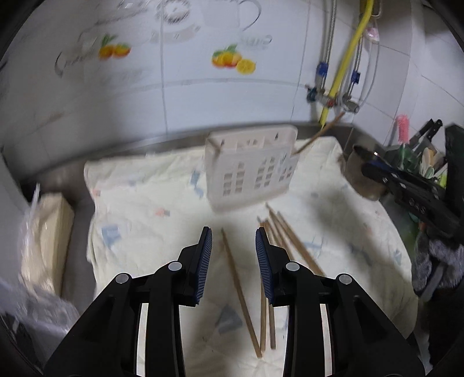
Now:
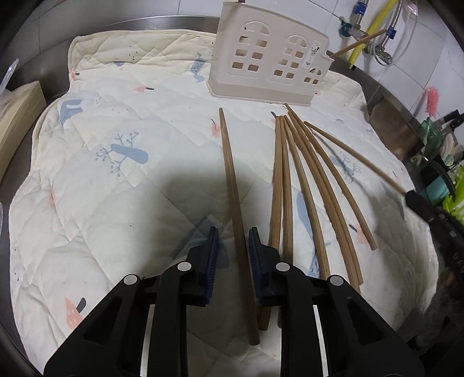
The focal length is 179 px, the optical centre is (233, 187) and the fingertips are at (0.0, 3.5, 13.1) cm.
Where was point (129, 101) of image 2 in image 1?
[158, 230]
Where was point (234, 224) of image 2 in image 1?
[242, 305]
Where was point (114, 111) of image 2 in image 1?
[150, 239]
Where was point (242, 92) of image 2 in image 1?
[234, 206]
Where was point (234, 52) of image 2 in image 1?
[222, 185]
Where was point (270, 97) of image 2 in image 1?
[255, 201]
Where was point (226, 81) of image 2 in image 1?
[222, 202]
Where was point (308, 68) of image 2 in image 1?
[280, 171]
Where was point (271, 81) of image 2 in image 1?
[253, 192]
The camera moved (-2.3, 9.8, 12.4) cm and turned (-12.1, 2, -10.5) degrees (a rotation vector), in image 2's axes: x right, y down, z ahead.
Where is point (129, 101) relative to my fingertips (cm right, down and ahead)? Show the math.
Same point in image 1: (158, 230)
Lens distortion: too large to triangulate
Depth: about 19.0 cm
Right of the camera: about -13.9 cm
Down from the camera: about -11.4 cm
From the fingertips = (right, down, depth) - fingertips = (-13.9, -11.4, 19.0) - (0.0, 3.5, 13.1) = (-13.9, -14.9, 5.9) cm
Would the fingertips close on that exact spot? no
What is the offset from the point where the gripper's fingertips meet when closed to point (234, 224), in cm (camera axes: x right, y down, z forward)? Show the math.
Same point in image 1: (242, 305)
Lens distortion: too large to triangulate
Depth: about 13.4 cm
Right of the camera = (x - centre x) * depth / focal length = (234 - 233) * 13.4 / 179 = 0.1 cm
Down from the camera = (y - centre y) * depth / focal length = (224 - 187) * 13.4 / 179 = 2.8 cm
From the fingertips = (right, down, depth) - fingertips = (0.1, 2.8, 13.4) - (0.0, 3.5, 13.1) = (0.1, -0.7, 0.3) cm
Would the fingertips close on that exact spot? maybe
